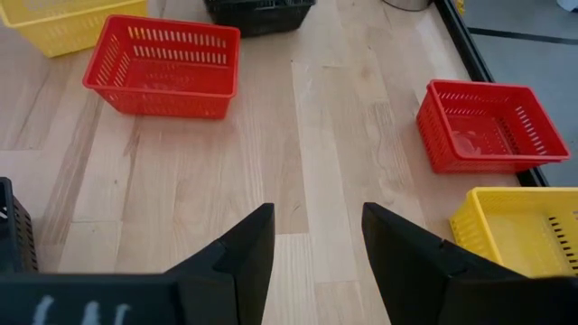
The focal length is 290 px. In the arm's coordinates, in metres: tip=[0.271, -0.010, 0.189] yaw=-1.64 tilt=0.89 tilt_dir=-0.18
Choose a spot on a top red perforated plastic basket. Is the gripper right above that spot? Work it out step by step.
Top red perforated plastic basket: pixel (489, 131)
Going straight down, the gripper lands at: (271, 288)
Offset right in the picture ≈ 0.301 m
Offset up in the picture ≈ 0.211 m
Picture right, in the arm's axes = (cos(yaw), sin(yaw)) = (cos(-1.64), sin(-1.64)) = (-0.069, -0.998)
Picture up, in the arm's axes = (-sin(yaw), cos(yaw)) = (0.998, -0.069)
Move = offset right × picture right + offset up × picture up = 0.301 × (-0.069, -0.998) + 0.211 × (0.998, -0.069) = (0.190, -0.315) m
Goal = tip + move = (0.271, -0.010) + (0.190, -0.315) = (0.461, -0.325) m
Length of the move = √(0.190² + (-0.315)²) = 0.368 m
Lined up (within 0.02 m)? 0.368 ≥ 0.02, so no
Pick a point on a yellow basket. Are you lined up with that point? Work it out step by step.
Yellow basket: pixel (515, 222)
Going straight down, the gripper lands at: (271, 288)
Offset right in the picture ≈ 0.289 m
Offset up in the picture ≈ 0.077 m
Picture right, in the arm's axes = (cos(yaw), sin(yaw)) = (cos(-1.64), sin(-1.64)) = (-0.069, -0.998)
Picture up, in the arm's axes = (-sin(yaw), cos(yaw)) = (0.998, -0.069)
Move = offset right × picture right + offset up × picture up = 0.289 × (-0.069, -0.998) + 0.077 × (0.998, -0.069) = (0.057, -0.294) m
Goal = tip + move = (0.271, -0.010) + (0.057, -0.294) = (0.328, -0.304) m
Length of the move = √(0.057² + (-0.294)²) = 0.299 m
Lined up (within 0.02 m)? 0.299 ≥ 0.02, so no
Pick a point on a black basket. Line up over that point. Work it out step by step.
Black basket: pixel (262, 17)
Going straight down, the gripper lands at: (271, 288)
Offset right in the picture ≈ -0.029 m
Offset up in the picture ≈ 0.340 m
Picture right, in the arm's axes = (cos(yaw), sin(yaw)) = (cos(-1.64), sin(-1.64)) = (-0.069, -0.998)
Picture up, in the arm's axes = (-sin(yaw), cos(yaw)) = (0.998, -0.069)
Move = offset right × picture right + offset up × picture up = -0.029 × (-0.069, -0.998) + 0.340 × (0.998, -0.069) = (0.341, 0.005) m
Goal = tip + move = (0.271, -0.010) + (0.341, 0.005) = (0.612, -0.005) m
Length of the move = √(0.341² + 0.005²) = 0.341 m
Lined up before the move (within 0.02 m)? 0.341 ≥ 0.02, so no
